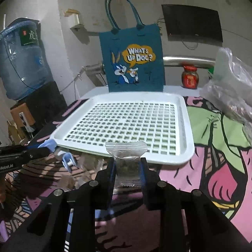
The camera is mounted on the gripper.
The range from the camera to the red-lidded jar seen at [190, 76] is 43.3 cm.
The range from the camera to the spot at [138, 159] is 11.7 cm.
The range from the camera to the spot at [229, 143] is 18.8 cm.
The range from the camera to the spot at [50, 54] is 46.9 cm.
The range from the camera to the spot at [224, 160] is 16.3 cm.
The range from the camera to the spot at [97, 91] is 60.4 cm.
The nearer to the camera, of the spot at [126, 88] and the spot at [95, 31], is the spot at [126, 88].
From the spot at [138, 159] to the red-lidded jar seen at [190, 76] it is 48.4 cm.
